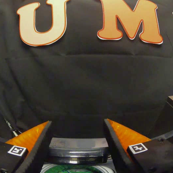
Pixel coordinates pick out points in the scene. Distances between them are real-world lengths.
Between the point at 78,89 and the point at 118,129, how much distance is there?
0.458 meters

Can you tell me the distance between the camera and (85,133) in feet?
2.313

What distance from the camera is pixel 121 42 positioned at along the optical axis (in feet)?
1.482

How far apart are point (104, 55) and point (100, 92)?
22.0 cm

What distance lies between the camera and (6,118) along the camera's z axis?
59.5cm

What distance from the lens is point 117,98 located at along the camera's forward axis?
57.1 cm

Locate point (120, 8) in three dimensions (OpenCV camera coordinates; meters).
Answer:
(0.178, -0.434, 0.370)

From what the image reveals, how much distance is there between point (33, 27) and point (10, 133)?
0.917m

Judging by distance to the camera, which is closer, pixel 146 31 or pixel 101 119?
pixel 146 31

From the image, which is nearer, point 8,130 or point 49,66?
point 49,66

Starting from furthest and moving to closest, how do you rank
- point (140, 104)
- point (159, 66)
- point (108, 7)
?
point (140, 104) → point (159, 66) → point (108, 7)

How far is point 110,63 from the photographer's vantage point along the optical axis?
499mm

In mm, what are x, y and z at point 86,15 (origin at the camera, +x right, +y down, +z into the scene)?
(6, -386, 406)

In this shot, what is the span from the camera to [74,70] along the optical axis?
1.735ft

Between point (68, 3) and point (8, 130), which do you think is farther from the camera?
point (8, 130)

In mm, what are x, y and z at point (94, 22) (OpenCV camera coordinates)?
(46, -339, 420)

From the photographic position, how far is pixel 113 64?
0.501 meters

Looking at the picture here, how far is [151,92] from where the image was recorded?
0.547m

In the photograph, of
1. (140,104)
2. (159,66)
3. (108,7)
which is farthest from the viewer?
(140,104)

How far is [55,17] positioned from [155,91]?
0.715m

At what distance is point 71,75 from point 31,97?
32.5cm

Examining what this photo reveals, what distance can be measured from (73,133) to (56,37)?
71.0 centimetres

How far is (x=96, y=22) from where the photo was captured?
1.376ft
